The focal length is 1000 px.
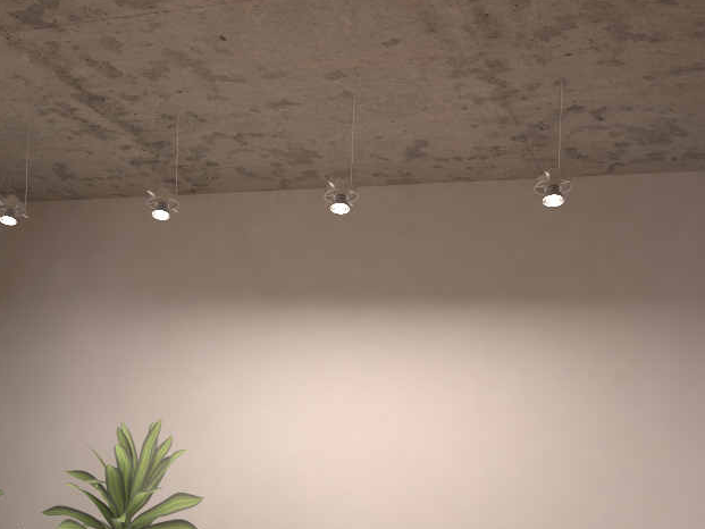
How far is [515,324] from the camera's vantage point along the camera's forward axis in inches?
174

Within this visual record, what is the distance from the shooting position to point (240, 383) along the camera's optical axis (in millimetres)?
4830

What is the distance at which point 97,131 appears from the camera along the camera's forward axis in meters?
4.68

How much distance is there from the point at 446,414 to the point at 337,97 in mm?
1438

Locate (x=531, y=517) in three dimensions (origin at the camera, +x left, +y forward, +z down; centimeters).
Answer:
(-75, 410, 105)

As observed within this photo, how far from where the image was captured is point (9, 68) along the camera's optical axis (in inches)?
165

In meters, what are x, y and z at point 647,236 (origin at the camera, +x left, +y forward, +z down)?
(-1.25, 4.33, -0.11)

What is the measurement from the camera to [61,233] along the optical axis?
5558mm

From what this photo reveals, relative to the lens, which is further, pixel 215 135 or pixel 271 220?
pixel 271 220

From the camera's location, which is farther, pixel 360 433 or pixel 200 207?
pixel 200 207

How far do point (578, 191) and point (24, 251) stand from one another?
120 inches

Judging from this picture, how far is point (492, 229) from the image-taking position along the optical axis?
15.1 ft

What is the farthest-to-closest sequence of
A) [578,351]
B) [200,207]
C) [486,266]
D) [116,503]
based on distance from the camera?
[200,207], [486,266], [578,351], [116,503]

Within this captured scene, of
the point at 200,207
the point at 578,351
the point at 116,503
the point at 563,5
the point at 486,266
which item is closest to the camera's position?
the point at 563,5

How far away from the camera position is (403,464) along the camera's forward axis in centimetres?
439

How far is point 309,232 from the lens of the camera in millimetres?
4962

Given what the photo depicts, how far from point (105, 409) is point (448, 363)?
1.83m

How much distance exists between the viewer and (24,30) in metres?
3.86

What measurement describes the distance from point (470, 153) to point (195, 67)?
1.24 m

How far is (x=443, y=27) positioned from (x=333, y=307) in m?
1.65

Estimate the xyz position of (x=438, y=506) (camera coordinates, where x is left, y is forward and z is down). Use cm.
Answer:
(-37, 426, 105)

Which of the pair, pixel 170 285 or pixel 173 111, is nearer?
pixel 173 111

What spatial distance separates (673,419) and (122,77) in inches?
103
